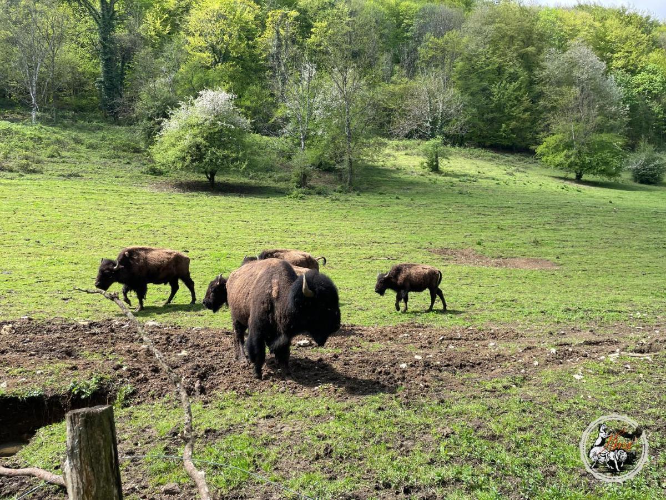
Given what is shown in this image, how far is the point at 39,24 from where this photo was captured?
47906 mm

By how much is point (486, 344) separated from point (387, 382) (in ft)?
11.8

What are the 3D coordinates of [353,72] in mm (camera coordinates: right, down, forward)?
(1925, -16847, 44062)

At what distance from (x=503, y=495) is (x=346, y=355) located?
4865mm

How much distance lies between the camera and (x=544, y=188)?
1877 inches

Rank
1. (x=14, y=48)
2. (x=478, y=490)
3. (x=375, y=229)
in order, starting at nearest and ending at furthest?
(x=478, y=490) → (x=375, y=229) → (x=14, y=48)

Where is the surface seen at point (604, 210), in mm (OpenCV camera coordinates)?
(22278, -3254, 38031)

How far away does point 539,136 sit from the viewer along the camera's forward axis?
69562 mm

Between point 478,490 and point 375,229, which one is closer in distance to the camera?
point 478,490

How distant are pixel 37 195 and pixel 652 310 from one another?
31299mm

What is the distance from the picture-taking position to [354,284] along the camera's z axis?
1778 cm

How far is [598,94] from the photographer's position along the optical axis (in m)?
62.8

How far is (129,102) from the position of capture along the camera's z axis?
55188 mm

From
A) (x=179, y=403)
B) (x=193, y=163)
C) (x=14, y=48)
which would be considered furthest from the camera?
(x=14, y=48)

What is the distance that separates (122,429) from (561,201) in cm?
4181

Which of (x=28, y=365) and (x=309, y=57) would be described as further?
(x=309, y=57)

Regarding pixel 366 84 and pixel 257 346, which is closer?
pixel 257 346

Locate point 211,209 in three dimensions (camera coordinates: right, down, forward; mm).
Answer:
(-8139, -2725, 30984)

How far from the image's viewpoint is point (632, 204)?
1663 inches

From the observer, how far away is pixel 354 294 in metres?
16.3

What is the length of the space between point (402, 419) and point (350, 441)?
93cm

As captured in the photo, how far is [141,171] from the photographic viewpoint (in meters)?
39.8

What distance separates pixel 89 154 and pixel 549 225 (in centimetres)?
3859
